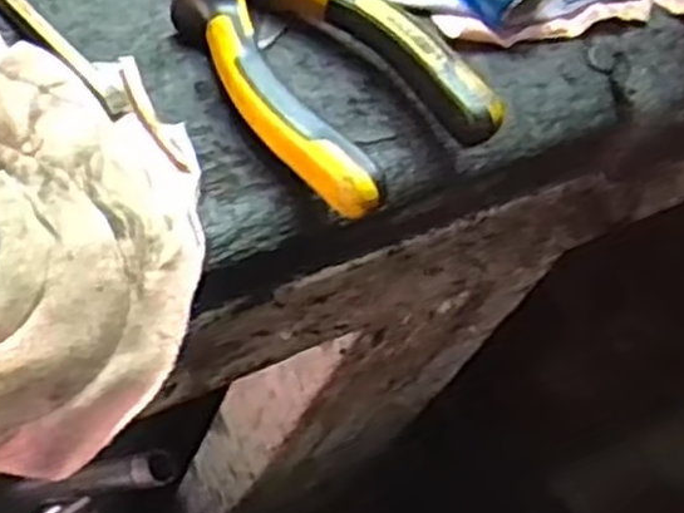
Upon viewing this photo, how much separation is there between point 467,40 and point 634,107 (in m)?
0.07

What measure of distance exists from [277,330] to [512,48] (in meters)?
0.13

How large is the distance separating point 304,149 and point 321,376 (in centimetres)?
17.5

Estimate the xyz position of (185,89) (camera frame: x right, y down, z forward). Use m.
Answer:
(-0.052, -0.056, 0.325)

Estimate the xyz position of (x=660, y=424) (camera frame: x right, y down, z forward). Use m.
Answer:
(0.352, 0.190, 1.248)

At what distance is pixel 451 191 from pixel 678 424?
0.97 meters

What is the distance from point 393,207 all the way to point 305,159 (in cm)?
4.9

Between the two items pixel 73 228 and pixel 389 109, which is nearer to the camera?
pixel 73 228

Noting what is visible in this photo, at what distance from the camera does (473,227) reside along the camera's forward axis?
384 mm

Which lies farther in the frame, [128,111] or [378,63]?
[378,63]

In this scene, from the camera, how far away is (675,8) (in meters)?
0.40

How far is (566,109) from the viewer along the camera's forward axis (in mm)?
366

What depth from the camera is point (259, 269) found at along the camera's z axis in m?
0.32

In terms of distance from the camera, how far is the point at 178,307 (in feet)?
0.95

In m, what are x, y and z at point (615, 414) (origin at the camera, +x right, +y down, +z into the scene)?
(0.308, 0.183, 1.265)

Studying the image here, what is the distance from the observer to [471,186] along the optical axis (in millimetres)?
354

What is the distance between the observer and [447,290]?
0.43 metres

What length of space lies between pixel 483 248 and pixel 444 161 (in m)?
0.08

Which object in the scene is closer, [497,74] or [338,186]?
[338,186]

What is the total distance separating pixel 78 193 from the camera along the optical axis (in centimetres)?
28.3

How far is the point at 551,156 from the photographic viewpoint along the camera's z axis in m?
0.37

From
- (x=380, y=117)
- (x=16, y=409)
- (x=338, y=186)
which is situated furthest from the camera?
(x=380, y=117)

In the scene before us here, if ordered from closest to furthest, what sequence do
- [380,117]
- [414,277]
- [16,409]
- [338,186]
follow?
[16,409] → [338,186] → [380,117] → [414,277]
